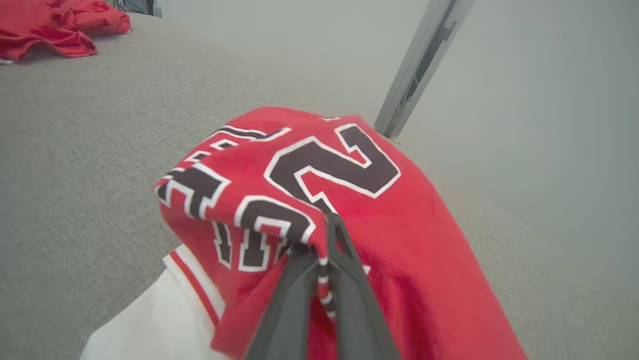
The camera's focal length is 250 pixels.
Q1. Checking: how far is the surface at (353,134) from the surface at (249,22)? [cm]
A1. Somewhere around 78.2 centimetres.

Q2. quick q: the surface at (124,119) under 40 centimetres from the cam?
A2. yes

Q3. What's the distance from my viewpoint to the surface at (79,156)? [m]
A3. It's about 0.179 metres away.

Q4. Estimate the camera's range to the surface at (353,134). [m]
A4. Estimated at 0.147 metres.

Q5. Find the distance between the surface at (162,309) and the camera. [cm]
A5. Its depth is about 12.9 centimetres.

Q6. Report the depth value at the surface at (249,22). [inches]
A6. 28.3 inches, roughly.

